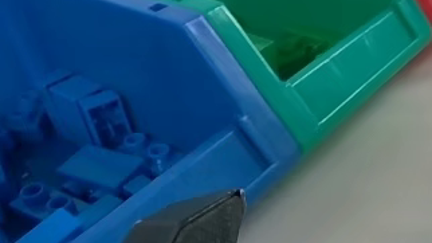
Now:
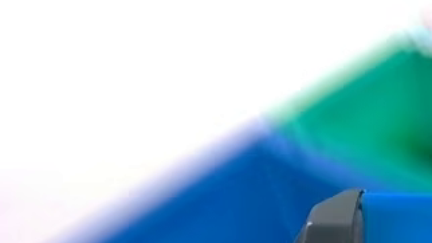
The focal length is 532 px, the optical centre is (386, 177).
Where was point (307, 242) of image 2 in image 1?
on the gripper
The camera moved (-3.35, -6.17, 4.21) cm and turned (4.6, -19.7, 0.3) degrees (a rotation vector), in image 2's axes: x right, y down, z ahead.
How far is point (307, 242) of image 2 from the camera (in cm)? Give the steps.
In image 1: it moves with the camera, so can't triangulate
Depth by eye ~ 7.5 cm
